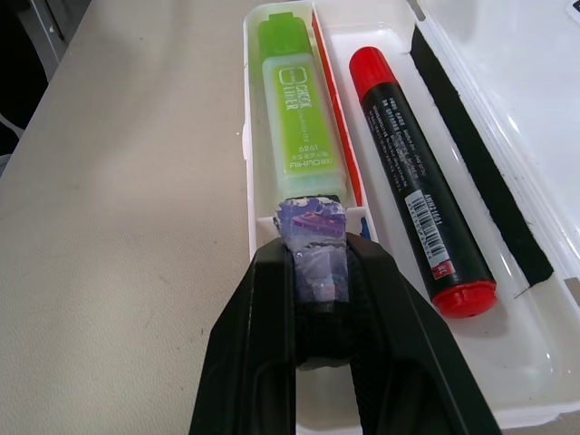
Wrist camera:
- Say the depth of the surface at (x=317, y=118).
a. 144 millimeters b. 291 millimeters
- a
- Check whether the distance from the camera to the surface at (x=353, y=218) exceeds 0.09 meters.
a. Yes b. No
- a
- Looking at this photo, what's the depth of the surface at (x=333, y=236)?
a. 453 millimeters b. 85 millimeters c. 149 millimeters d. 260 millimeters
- b
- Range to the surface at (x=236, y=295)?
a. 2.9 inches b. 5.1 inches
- a
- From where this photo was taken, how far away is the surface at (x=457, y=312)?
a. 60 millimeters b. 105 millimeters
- b
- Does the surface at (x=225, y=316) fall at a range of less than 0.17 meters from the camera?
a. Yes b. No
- a
